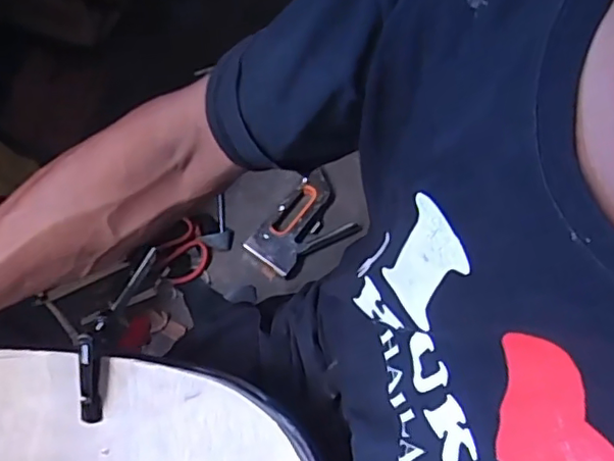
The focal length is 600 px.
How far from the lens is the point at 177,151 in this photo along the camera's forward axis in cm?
40.2

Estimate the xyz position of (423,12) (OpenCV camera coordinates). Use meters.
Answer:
(0.054, -0.101, 0.277)

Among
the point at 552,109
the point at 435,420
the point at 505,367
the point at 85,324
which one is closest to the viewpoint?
the point at 552,109

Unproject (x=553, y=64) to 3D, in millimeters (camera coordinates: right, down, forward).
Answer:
(95, -64, 229)

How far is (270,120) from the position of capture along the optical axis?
1.157 ft

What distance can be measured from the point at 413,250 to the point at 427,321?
4.9cm

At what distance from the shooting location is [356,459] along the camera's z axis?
0.433 m

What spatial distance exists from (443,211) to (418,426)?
0.181m

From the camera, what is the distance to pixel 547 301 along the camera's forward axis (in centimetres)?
25.0

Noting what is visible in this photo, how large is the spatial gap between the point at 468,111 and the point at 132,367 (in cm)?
33.7

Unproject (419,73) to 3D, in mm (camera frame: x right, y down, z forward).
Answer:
(54, -75, 286)

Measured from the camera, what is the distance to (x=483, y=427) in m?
0.328

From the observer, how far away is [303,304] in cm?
56.1

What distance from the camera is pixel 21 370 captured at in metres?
0.468

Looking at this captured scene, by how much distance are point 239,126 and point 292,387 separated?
0.253 meters

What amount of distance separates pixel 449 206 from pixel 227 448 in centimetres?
28.4

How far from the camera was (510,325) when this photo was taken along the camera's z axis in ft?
0.922

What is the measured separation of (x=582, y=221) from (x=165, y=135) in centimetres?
27.0

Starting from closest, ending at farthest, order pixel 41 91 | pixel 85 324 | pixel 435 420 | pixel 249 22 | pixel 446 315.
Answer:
pixel 446 315
pixel 435 420
pixel 85 324
pixel 41 91
pixel 249 22

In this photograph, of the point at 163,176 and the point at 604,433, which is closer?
the point at 604,433

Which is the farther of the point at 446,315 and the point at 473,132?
the point at 446,315

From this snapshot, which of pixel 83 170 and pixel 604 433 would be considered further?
pixel 83 170

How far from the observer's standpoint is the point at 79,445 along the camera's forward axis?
0.487 metres
